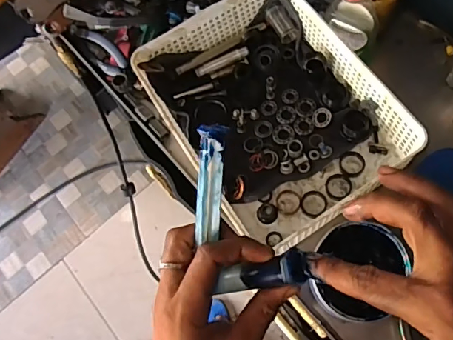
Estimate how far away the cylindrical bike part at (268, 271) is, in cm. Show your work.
Endpoints: (217, 276), (310, 265)
Actual span ≈ 6.7 cm
Apparent span = √((310 − 217)² + (276 − 265)²) = 94 px
Focal length ≈ 440 px
Distance from the camera = focal length × actual span / apparent span = 440 × 6.7 / 94 = 31.4 cm
